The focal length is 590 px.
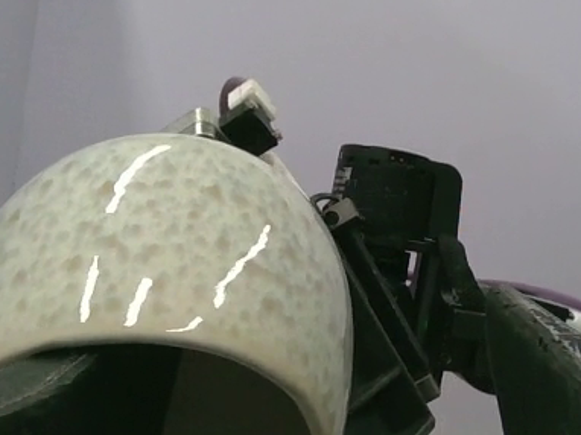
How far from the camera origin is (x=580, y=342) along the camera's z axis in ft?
0.32

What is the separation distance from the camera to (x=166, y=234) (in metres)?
0.12

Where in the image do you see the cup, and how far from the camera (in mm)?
[146,271], 113 mm

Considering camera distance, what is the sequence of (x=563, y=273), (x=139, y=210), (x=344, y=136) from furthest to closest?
(x=344, y=136) > (x=563, y=273) > (x=139, y=210)

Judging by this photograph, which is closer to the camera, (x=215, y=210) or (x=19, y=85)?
(x=215, y=210)

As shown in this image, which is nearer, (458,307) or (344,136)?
(458,307)

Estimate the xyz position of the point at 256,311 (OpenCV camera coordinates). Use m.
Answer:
(-0.006, 0.018, 0.118)

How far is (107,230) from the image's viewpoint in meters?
0.12

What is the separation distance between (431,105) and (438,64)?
5.2 cm

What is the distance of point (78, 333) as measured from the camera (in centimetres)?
10.6

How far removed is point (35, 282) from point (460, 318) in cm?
22.9

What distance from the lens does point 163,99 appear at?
0.83m

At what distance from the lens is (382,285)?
0.802 feet

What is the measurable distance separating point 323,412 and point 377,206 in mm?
194

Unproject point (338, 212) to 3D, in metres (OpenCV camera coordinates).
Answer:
(0.021, -0.002, 0.250)

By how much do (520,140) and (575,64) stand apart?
0.11 m

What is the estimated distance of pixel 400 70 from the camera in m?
0.72

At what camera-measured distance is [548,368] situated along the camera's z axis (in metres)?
0.10
